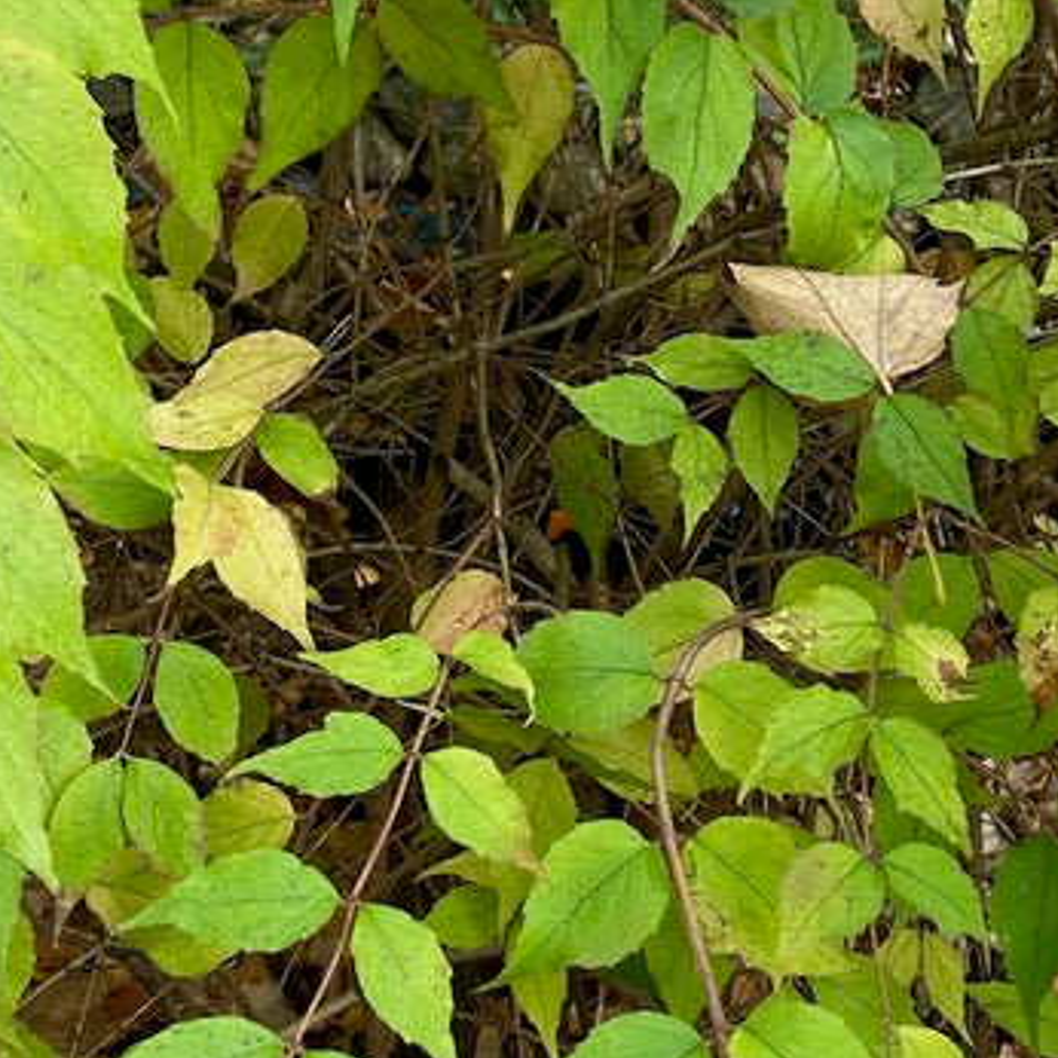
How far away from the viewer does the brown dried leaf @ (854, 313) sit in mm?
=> 719
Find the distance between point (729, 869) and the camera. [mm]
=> 676
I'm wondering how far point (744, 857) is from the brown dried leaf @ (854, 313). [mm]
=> 131
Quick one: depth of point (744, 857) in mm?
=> 678
